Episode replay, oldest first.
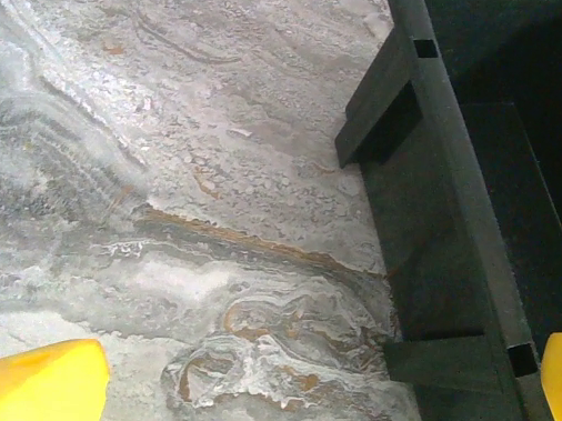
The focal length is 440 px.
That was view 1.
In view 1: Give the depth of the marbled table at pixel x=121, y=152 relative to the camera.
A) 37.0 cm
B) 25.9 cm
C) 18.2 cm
C
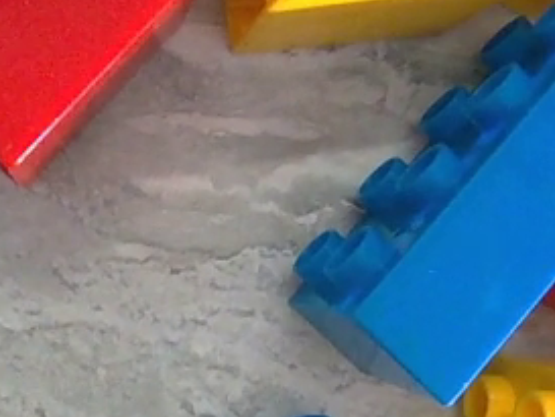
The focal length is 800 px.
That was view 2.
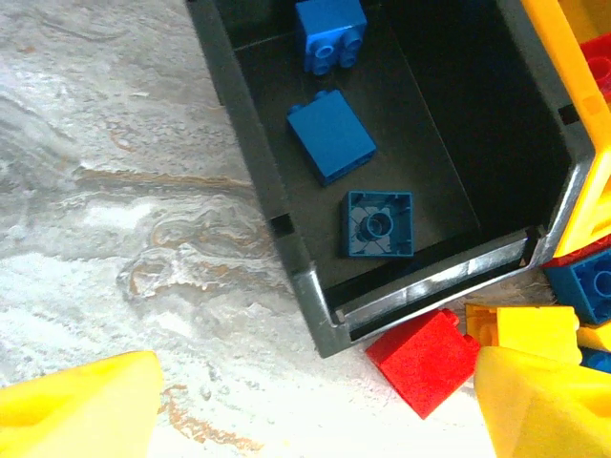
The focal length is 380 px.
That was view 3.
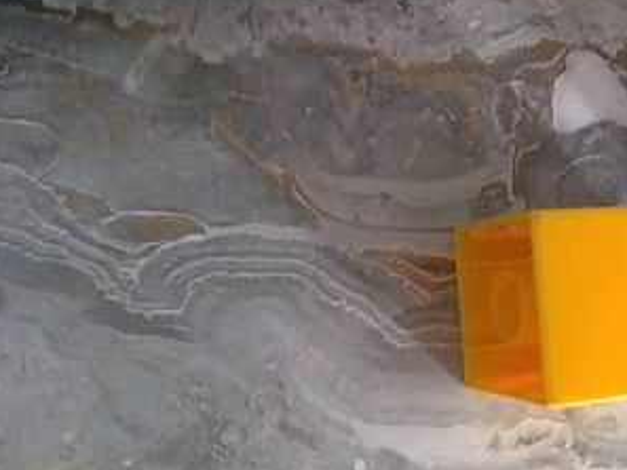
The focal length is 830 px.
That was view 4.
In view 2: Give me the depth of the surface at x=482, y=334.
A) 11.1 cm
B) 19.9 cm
A
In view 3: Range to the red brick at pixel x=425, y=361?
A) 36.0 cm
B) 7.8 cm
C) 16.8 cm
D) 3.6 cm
C
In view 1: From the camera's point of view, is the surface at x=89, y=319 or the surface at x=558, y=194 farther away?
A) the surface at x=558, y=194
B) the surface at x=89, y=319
A
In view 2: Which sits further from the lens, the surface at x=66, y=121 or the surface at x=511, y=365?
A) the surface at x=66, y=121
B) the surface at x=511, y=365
B
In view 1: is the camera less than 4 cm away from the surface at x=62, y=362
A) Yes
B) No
B
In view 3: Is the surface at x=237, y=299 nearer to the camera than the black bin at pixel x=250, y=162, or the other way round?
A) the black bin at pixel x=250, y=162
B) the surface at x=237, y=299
A
